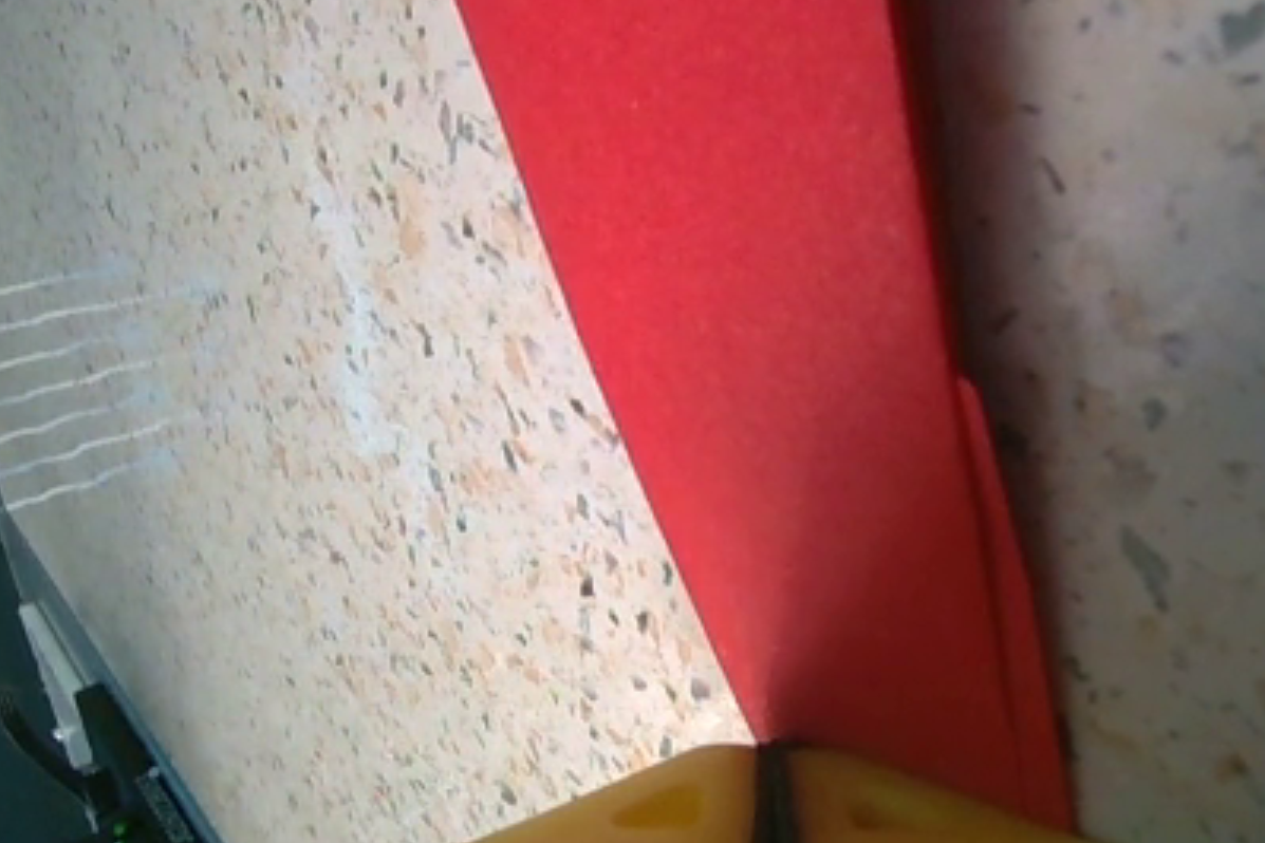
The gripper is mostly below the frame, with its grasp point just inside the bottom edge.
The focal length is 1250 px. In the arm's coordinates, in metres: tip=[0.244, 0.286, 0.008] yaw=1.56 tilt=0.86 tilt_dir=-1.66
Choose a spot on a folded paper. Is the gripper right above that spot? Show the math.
Folded paper: pixel (692, 147)
Spot straight below the gripper: (819, 782)
Gap right in the picture ≈ -0.008 m
Gap up in the picture ≈ 0.049 m
Picture right, in the arm's axes = (cos(yaw), sin(yaw)) = (cos(1.56), sin(1.56)) = (0.011, 1.000)
Picture up, in the arm's axes = (-sin(yaw), cos(yaw)) = (-1.000, 0.011)
Move = gap right × picture right + gap up × picture up = -0.008 × (0.011, 1.000) + 0.049 × (-1.000, 0.011) = (-0.049, -0.007) m
Target = tip + move = (0.244, 0.286) + (-0.049, -0.007) = (0.195, 0.279) m
Length of the move = √((-0.049)² + (-0.007)²) = 0.049 m
Lined up (within 0.02 m)? 0.049 ≥ 0.02, so no
